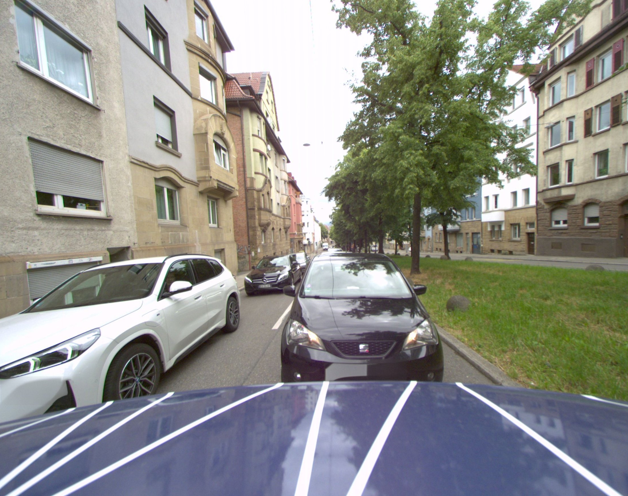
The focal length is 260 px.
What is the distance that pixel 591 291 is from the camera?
582 centimetres

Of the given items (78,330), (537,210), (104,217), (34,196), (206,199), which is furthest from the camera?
(537,210)

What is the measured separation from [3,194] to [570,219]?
2934cm

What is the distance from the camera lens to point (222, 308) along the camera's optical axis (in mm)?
4830

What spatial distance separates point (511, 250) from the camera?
2575 cm

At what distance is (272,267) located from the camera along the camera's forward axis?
465 inches

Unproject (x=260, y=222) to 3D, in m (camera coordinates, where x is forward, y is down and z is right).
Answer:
(23.43, -2.26, -4.75)

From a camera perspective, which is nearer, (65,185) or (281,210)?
(65,185)

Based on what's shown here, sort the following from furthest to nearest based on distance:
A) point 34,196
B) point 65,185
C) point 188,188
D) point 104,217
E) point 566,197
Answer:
1. point 566,197
2. point 188,188
3. point 104,217
4. point 65,185
5. point 34,196

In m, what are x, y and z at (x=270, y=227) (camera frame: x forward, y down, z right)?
(27.63, -2.14, -4.54)

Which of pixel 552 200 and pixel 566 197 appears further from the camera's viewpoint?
pixel 552 200

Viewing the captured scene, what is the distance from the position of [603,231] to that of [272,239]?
26774mm

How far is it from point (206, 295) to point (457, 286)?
7.27 metres

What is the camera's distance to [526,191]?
2375 centimetres

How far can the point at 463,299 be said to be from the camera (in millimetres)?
6382

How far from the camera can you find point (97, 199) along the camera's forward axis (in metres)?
7.81

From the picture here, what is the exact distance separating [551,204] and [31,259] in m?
30.2

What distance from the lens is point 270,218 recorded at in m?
25.2

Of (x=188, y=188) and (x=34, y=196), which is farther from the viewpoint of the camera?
(x=188, y=188)

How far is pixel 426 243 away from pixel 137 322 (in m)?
53.1

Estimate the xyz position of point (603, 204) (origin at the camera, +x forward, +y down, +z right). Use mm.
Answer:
(16579, -2973, 19575)

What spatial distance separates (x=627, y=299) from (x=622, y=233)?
17.1 meters

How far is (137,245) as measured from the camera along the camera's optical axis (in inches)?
360
